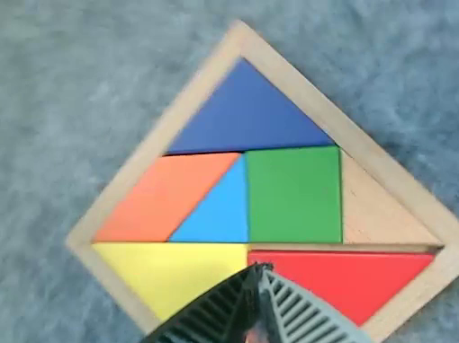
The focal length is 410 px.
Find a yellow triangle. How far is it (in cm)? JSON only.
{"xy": [168, 274], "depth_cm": 16.7}
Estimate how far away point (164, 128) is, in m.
0.163
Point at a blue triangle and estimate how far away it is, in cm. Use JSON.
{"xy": [247, 114], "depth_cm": 15.4}
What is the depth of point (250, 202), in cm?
15.5
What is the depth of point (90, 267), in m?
0.177
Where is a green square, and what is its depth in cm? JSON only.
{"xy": [294, 206], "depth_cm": 15.1}
